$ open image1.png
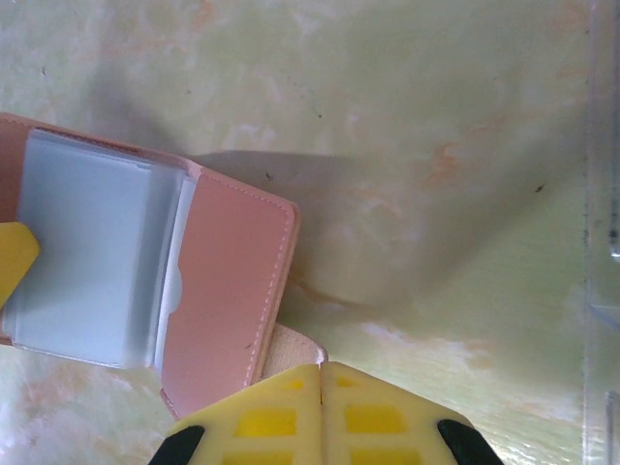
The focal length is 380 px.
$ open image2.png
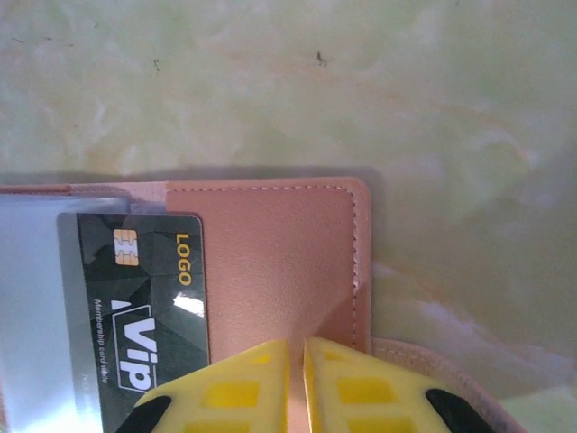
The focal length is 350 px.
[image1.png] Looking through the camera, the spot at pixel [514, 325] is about 4.2 inches away.
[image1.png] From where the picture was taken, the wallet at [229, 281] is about 5.4 inches away.
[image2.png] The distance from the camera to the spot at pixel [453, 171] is 3.2 inches.
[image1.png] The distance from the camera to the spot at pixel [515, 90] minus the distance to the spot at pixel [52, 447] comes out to -5.4 inches.
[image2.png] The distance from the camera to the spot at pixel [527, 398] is 3.1 inches.
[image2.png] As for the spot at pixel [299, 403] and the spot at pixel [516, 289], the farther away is the spot at pixel [299, 403].
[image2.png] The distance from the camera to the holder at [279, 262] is 3.8 inches.
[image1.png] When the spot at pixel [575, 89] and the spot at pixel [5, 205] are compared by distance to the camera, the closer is the spot at pixel [575, 89].
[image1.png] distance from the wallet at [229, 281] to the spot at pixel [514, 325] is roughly 3.7 inches
